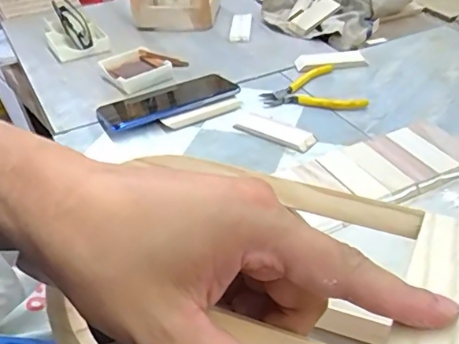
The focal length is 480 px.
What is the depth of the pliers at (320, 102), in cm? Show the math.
Edge pixels: (262, 100), (368, 100)
Physical span across the line of sight: about 13.5 cm
Span in the image = 368 - 262 = 106 px
Depth = focal length * physical span / span in the image = 480 * 13.5 / 106 = 61.1 cm
